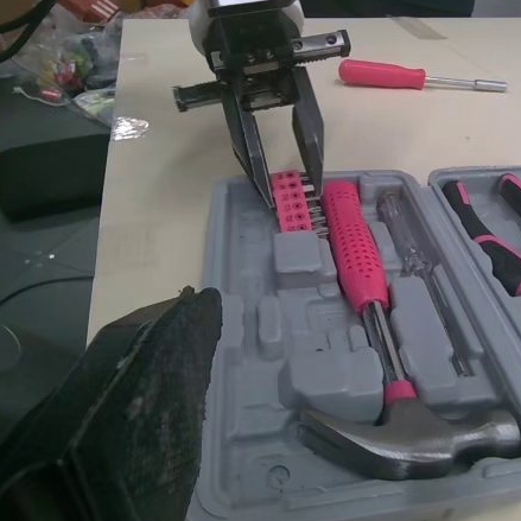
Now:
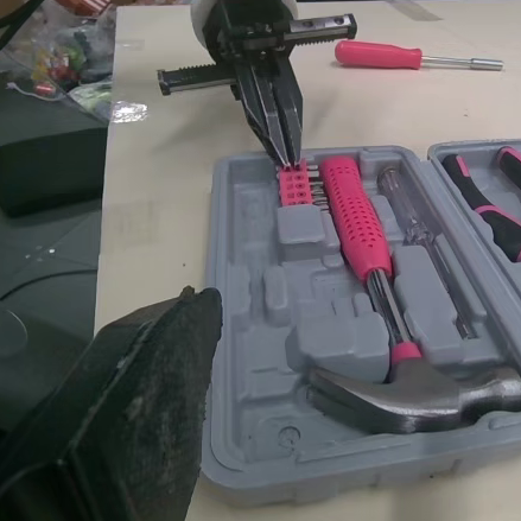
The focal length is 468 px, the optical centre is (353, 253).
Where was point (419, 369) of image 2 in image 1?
[413, 410]
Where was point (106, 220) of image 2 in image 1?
[102, 241]
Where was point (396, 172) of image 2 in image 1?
[396, 198]
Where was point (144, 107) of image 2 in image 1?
[146, 124]
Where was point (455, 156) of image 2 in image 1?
[455, 182]
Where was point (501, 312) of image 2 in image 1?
[498, 351]
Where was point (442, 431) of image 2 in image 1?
[434, 478]
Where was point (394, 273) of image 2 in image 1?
[391, 305]
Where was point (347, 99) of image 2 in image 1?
[349, 119]
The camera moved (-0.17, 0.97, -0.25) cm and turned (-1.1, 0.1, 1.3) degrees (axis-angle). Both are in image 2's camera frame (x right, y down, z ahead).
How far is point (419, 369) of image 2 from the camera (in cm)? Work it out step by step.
Same point in image 1: (413, 410)
Lens distortion: small
With the camera's turn undone = (413, 410) rotated by (1.1, -0.1, -1.3) degrees = (415, 399)
Parallax in y = 399 − 369 = 30 px
Pixels from centre = 399 − 253 = 146 px
Depth = (focal length × move down − pixels from centre × move ahead) / parallax = (468 × 0.97 − 146 × (-0.25)) / 30 = (453.96 − (-36.5)) / 30 = 490.46 / 30 = 16.3 cm
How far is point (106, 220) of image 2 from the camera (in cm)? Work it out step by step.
Same point in image 1: (102, 241)
Lens distortion: small
With the camera's turn undone = (102, 241) rotated by (1.1, -0.1, -1.3) degrees = (100, 238)
Parallax in y = 238 − 220 = 18 px
Pixels from centre = 238 − 253 = -15 px
Depth = (focal length × move down − pixels from centre × move ahead) / parallax = (468 × 0.97 − (-15) × (-0.25)) / 18 = (453.96 − 3.75) / 18 = 450.21 / 18 = 25.0 cm
